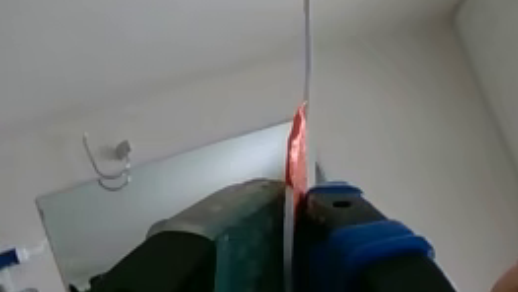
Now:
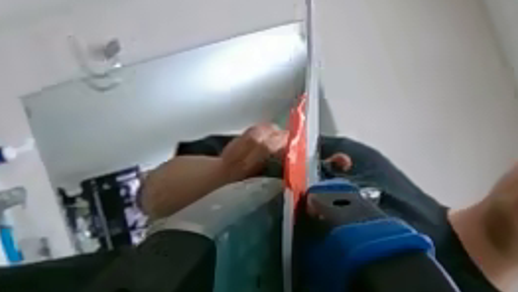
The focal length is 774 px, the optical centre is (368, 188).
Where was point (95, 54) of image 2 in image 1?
[106, 155]
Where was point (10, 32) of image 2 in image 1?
[25, 137]
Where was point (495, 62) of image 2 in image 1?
[496, 150]
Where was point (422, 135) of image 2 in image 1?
[428, 224]
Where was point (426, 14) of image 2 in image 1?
[427, 107]
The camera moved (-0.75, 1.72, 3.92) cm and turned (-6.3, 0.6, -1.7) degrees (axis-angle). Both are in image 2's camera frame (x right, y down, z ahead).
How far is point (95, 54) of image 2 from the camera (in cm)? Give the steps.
Match in image 1: (106, 155)
Lens distortion: small
Corrected for the turn = (106, 155) rotated by (6.3, -0.6, 1.7) degrees = (96, 61)
Shift in y = 61 - 54 = 7 px, too small to triangulate
Estimated depth ~ 244.1 cm
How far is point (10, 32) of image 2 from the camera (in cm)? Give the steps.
Match in image 1: (25, 137)
Lens distortion: small
Corrected for the turn = (25, 137) rotated by (6.3, -0.6, 1.7) degrees = (13, 40)
Shift in y = 40 - 32 = 8 px, too small to triangulate
Estimated depth ~ 238.3 cm
